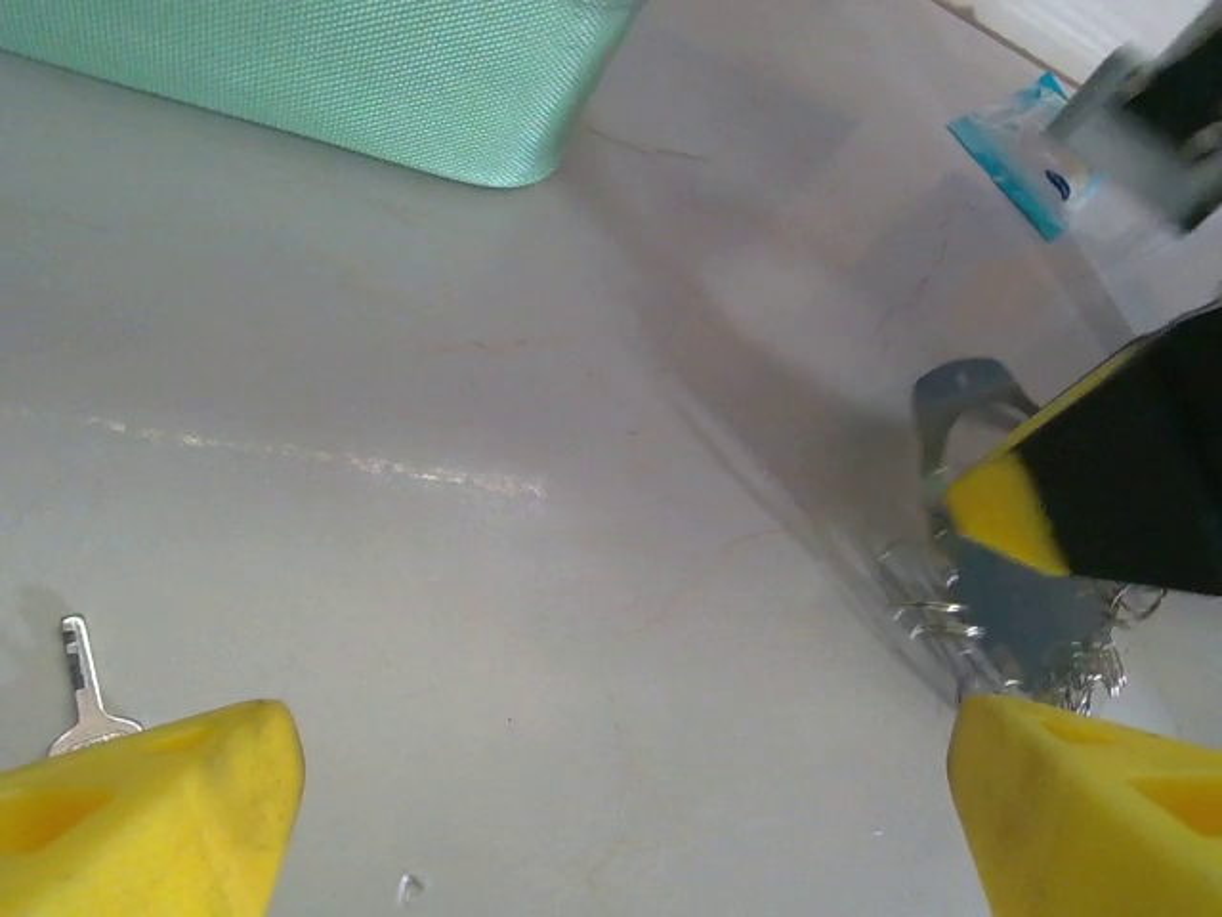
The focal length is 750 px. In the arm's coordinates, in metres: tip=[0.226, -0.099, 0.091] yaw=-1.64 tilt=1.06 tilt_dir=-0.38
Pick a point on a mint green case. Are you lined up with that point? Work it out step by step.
Mint green case: pixel (468, 90)
Going straight down, the gripper lands at: (434, 802)
Offset right in the picture ≈ -0.023 m, after correcting for the viewing angle (in raw pixels, the point is right of the landing spot)
Offset up in the picture ≈ 0.173 m
Picture right, in the arm's axes = (cos(yaw), sin(yaw)) = (cos(-1.64), sin(-1.64)) = (-0.069, -0.998)
Picture up, in the arm's axes = (-sin(yaw), cos(yaw)) = (0.998, -0.069)
Move = offset right × picture right + offset up × picture up = -0.023 × (-0.069, -0.998) + 0.173 × (0.998, -0.069) = (0.174, 0.011) m
New position = tip + move = (0.226, -0.099) + (0.174, 0.011) = (0.400, -0.088) m
Distance to move = √(0.174² + 0.011²) = 0.174 m
Lined up (within 0.02 m)? 0.174 ≥ 0.02, so no
